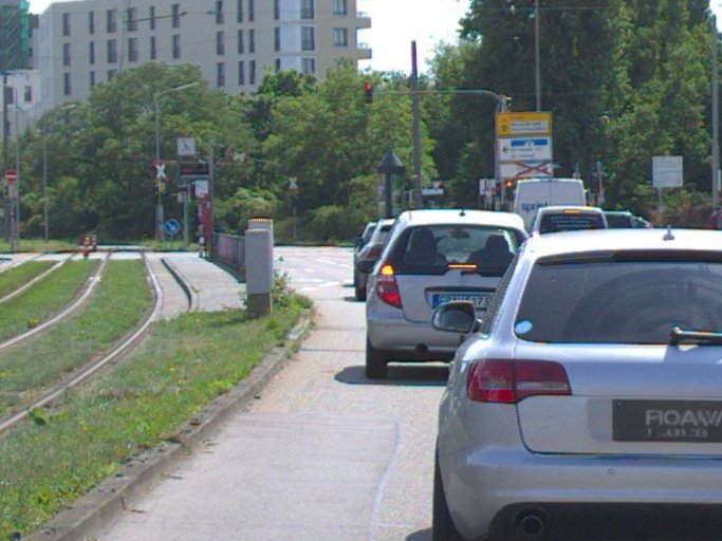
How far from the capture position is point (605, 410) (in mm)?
13162

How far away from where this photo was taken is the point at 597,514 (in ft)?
42.9

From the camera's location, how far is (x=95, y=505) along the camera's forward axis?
1723 centimetres

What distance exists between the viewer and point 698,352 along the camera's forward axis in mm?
13190

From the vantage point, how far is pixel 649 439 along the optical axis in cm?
1312

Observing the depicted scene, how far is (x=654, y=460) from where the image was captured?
1314 cm

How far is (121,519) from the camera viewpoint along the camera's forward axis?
16.8 metres

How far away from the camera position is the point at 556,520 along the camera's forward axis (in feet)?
43.3
